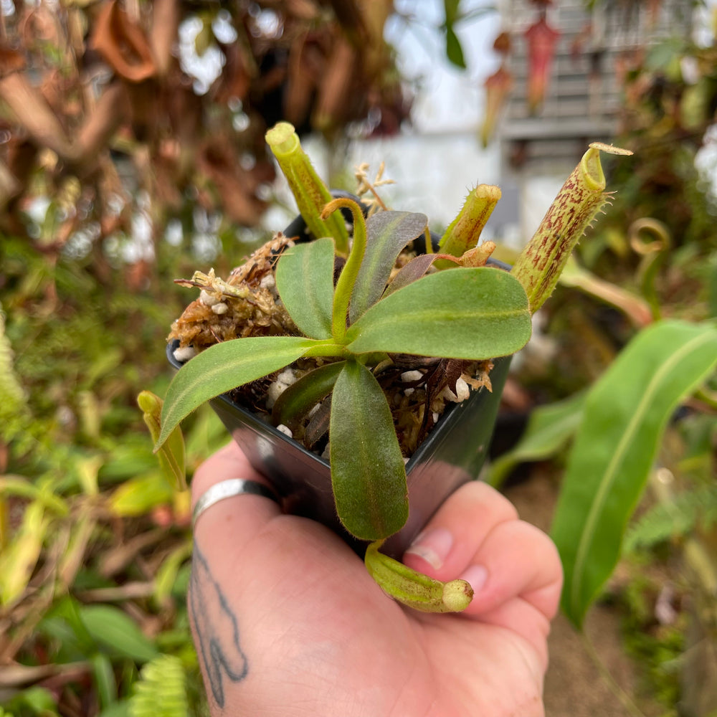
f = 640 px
- What's the range from the camera to the nepenthes plant located at (374, 334) (centimetres)? Format: JSON
- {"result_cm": 13.0}
- please estimate depth for pixel (383, 464)
Give it in centimetres. Format: JSON
- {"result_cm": 13.4}
- Now determine: pixel (338, 547) or pixel (472, 373), which is farther from the camera? Format: JSON
- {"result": "pixel (338, 547)"}
- how far away is pixel (347, 555) from the camera in this shot
Give it in centimetres. Format: JSON
- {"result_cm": 19.0}
